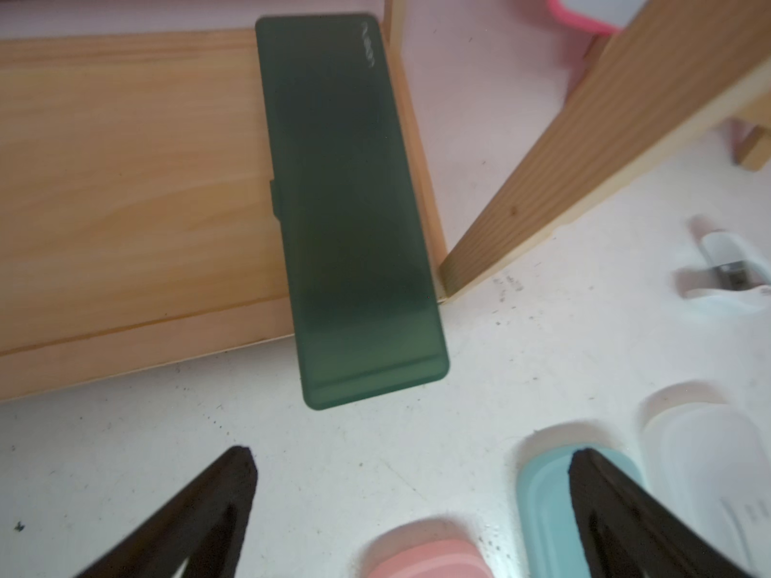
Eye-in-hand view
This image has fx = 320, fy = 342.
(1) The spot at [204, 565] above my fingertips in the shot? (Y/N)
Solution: N
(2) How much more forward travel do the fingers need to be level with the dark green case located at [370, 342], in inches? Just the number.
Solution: 2.4
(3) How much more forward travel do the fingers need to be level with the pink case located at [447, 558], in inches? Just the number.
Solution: 1.1
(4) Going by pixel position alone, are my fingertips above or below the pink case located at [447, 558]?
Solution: above
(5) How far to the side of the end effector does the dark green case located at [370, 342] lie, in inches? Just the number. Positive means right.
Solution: -0.8
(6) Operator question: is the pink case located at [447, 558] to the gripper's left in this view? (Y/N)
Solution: N
